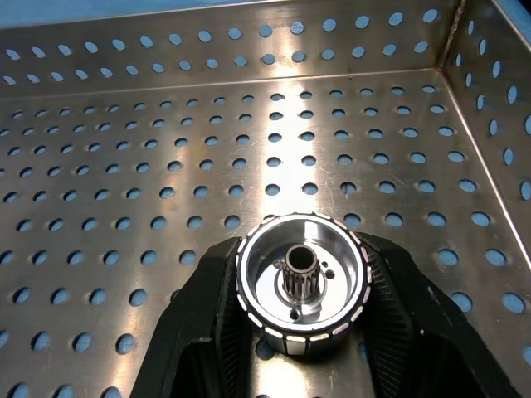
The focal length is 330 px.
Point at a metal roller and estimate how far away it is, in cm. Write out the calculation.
Pixel: (304, 281)
Opposite edges: (303, 213), (303, 354)
Size in the image = 354 - 213 = 141 px
True size ~ 4.0 cm
Distance from the camera = focal length * true size / size in the image = 330 * 4.0 / 141 = 9.4 cm
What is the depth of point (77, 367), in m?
0.109
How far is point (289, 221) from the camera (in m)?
0.103
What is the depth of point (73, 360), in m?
0.110
